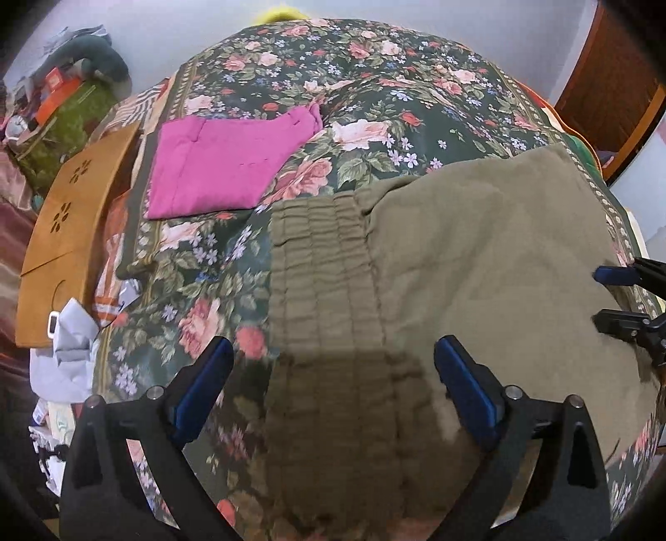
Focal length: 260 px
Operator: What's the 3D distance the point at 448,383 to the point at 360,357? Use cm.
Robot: 3.8 centimeters
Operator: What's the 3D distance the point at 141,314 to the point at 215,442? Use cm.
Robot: 13.6 centimeters
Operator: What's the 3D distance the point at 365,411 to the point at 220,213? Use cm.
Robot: 26.5 centimeters
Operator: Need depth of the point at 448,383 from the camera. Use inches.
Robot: 3.4 inches
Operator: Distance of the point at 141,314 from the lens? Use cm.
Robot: 18.6 centimeters
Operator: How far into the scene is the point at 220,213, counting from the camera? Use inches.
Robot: 10.8 inches
